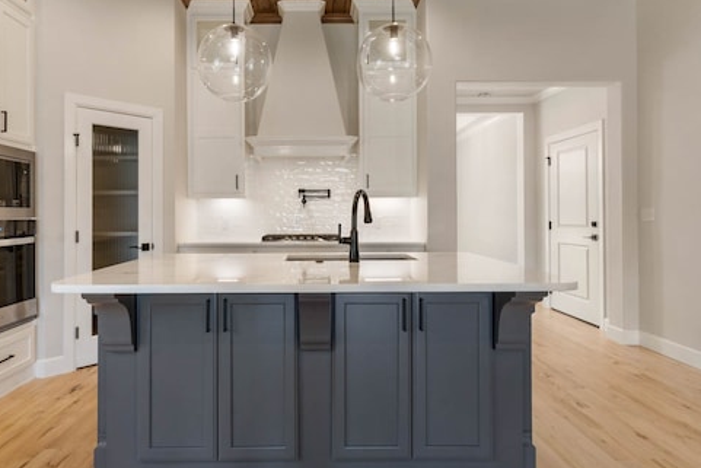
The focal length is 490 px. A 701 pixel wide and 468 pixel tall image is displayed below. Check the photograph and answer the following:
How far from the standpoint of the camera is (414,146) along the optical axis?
15.5 feet

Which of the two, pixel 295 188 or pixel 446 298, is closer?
pixel 446 298

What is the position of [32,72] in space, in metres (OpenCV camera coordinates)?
(-2.24, -1.14, 3.27)

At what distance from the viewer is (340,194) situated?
514 centimetres

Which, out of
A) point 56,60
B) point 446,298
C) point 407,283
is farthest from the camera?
point 56,60

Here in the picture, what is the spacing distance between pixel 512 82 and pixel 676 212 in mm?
1653

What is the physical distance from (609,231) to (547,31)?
187 cm

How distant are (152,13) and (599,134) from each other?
4348mm

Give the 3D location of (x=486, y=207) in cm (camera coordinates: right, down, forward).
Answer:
(204, -41, 761)

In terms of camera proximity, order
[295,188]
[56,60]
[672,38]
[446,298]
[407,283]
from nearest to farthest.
[407,283] < [446,298] < [56,60] < [672,38] < [295,188]

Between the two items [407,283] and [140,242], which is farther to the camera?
[140,242]

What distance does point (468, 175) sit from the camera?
8.35m

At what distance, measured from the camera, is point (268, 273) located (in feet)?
6.74

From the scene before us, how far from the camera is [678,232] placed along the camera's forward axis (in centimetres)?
403

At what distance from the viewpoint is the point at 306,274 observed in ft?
6.68

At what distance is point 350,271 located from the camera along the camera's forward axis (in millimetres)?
2165

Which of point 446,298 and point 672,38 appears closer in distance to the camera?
point 446,298

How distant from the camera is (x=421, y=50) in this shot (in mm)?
2679

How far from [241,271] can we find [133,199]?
227 cm

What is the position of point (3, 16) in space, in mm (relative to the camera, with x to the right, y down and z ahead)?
(-2230, -1396, 2950)

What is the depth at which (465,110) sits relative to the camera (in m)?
6.11

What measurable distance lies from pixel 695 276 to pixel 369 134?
112 inches

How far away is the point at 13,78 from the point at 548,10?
14.0ft
